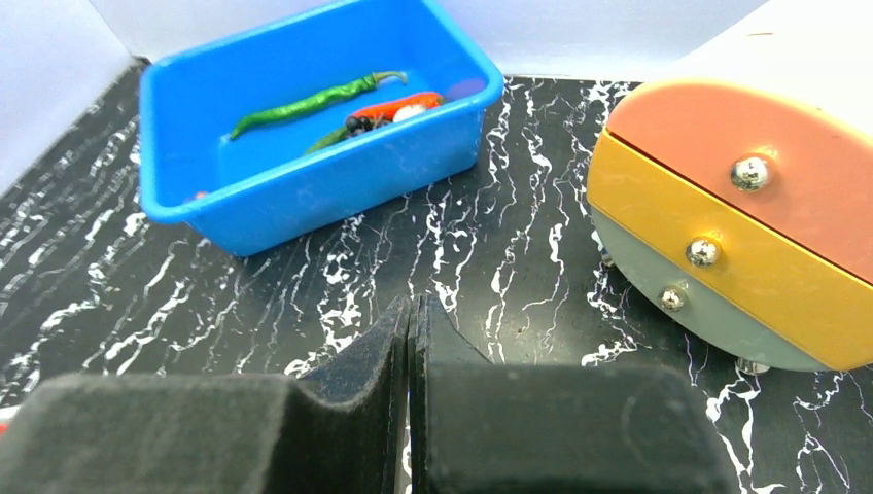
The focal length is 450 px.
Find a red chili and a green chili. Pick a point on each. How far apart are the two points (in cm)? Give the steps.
Red chili: at (386, 108), depth ≈ 61.5 cm
Green chili: at (364, 84), depth ≈ 67.9 cm
Difference across the image ≈ 7.0 cm
Depth difference = 67.9 - 61.5 = 6.4 cm
Distance = sqrt(difference across the image^2 + depth difference^2) = sqrt(7.0^2 + 6.4^2) = 9.5 cm
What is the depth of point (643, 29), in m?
0.602
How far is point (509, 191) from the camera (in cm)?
54.8
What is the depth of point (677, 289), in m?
0.375
